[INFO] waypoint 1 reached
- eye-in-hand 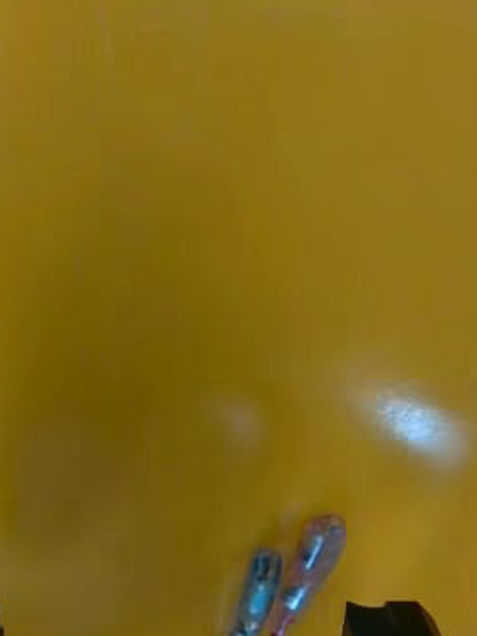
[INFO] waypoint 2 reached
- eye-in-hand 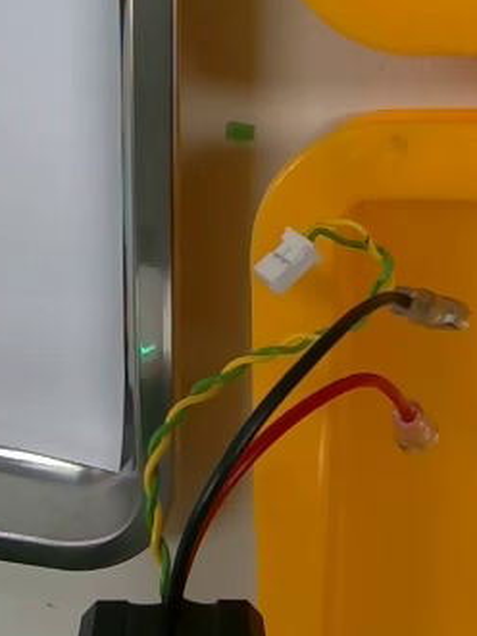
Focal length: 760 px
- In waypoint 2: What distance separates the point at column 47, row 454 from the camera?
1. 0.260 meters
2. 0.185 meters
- 1
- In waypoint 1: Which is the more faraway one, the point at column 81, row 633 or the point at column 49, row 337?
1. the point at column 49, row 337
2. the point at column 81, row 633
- 2
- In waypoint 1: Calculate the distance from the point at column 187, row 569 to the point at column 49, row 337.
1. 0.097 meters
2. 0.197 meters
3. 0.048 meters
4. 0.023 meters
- 3
